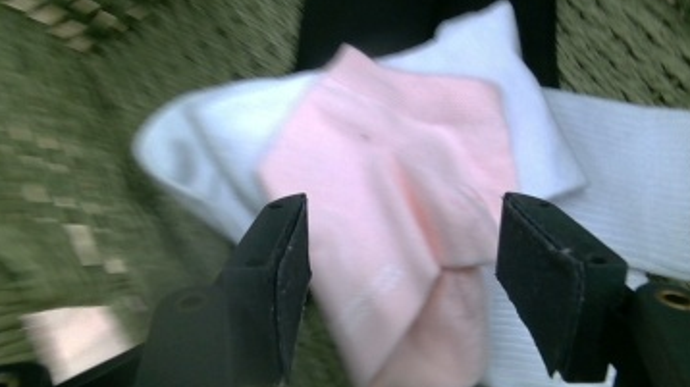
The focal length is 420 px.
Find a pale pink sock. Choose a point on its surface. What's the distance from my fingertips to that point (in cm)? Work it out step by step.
Where the fingertips would meet: pixel (400, 224), depth: about 11.2 cm
Pale pink sock: pixel (392, 147), depth: about 14.9 cm
Ahead = object depth - fingertip depth = 14.9 - 11.2 = 3.7 cm
Right of the fingertips: about 0.0 cm
Down from the fingertips: about -2.5 cm
Straight-line distance = sqrt(ahead^2 + right^2 + down^2) = sqrt(3.7^2 + 0.0^2 + (-2.5)^2) = 4.5 cm
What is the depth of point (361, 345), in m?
0.13
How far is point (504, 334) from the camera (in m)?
0.16
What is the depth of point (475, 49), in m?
0.17
